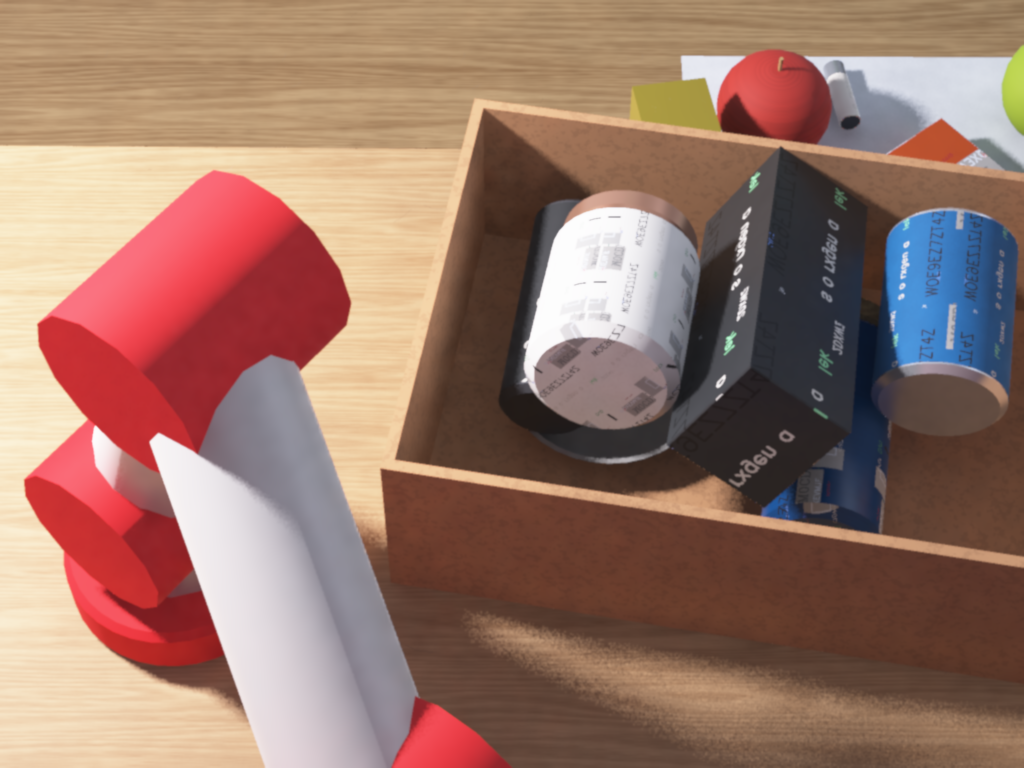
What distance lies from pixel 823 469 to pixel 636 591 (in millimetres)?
121

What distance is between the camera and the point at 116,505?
1023 mm

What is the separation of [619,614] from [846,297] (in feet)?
0.70

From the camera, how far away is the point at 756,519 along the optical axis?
1.04m

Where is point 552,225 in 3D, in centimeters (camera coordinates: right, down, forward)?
(2.4, -9.2, 120.1)

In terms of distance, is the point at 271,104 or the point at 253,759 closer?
the point at 253,759

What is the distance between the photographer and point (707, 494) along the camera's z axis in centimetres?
119.0

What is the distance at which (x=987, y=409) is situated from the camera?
112.6 centimetres

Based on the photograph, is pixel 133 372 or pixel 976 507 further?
pixel 976 507

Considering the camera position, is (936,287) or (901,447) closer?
(936,287)

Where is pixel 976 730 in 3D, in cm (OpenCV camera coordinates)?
(25.0, 18.6, 111.0)

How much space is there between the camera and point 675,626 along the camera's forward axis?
1143mm

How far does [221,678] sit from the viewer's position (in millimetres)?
1126

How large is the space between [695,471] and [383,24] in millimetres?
1322

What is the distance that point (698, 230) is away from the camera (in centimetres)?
125.9

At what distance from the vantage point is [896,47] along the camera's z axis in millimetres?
2389

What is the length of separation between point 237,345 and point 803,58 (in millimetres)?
560
